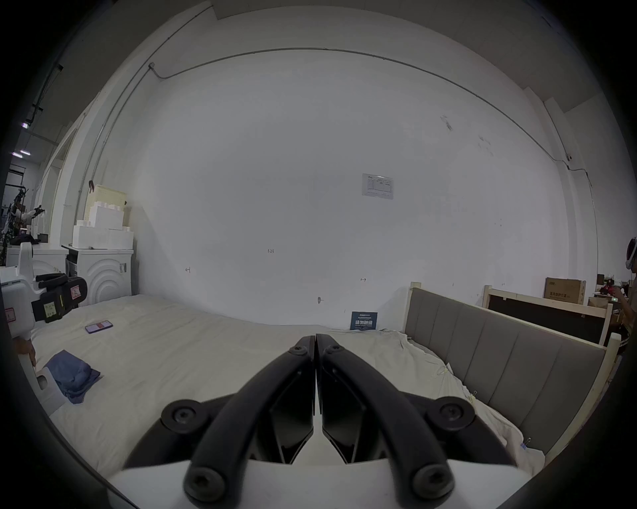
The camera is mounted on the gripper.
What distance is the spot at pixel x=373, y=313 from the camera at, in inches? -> approximately 46.9 inches
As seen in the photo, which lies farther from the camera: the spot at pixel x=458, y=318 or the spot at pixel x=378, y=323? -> the spot at pixel x=378, y=323
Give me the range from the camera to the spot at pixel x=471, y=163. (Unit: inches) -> approximately 47.8 inches
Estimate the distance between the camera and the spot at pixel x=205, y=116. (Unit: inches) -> approximately 46.0 inches
